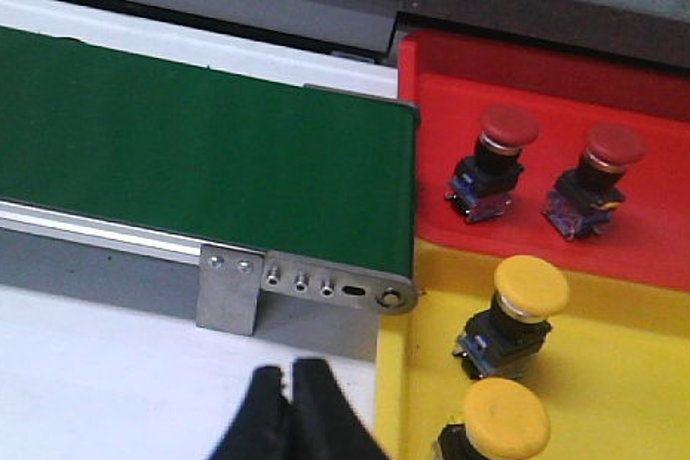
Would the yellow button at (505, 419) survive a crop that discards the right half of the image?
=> no
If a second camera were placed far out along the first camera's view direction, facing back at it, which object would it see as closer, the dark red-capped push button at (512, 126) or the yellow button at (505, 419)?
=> the dark red-capped push button
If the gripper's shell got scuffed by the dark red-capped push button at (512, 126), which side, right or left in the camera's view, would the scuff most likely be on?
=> right
